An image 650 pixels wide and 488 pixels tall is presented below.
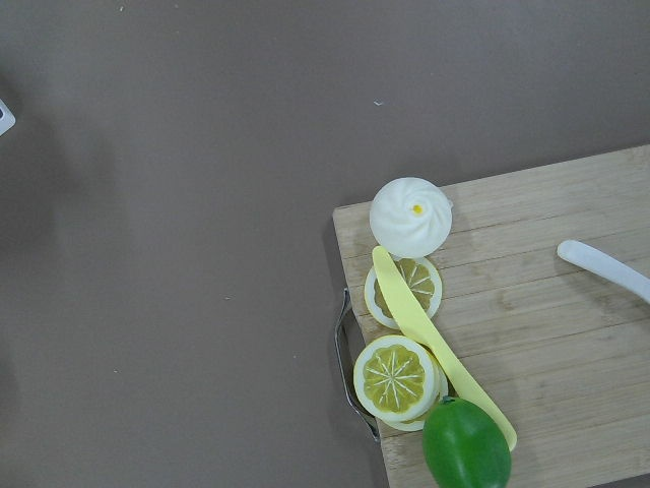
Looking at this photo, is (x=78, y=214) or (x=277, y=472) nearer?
(x=277, y=472)

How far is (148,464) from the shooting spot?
1.175 ft

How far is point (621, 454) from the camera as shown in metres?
0.347

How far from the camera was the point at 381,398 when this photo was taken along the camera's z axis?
0.335 meters

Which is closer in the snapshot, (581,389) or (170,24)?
(581,389)

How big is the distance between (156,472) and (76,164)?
253 mm

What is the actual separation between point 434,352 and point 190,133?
26.2cm

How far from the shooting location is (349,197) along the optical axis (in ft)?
1.265

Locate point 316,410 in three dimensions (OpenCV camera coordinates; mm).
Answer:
(-7, 125, 363)

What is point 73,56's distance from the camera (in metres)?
0.403

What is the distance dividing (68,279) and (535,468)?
15.21 inches

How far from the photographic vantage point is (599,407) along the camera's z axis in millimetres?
351

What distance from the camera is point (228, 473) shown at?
35.7 centimetres

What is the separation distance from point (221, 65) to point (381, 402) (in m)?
0.300

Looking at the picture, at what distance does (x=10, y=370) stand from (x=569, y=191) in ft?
1.510

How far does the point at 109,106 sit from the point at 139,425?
260 mm

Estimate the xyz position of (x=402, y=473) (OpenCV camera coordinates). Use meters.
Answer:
(0.056, 0.166, 0.345)

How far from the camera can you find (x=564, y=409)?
351 mm

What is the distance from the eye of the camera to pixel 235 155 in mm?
390

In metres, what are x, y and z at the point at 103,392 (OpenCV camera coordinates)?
(-0.172, 0.113, 0.365)
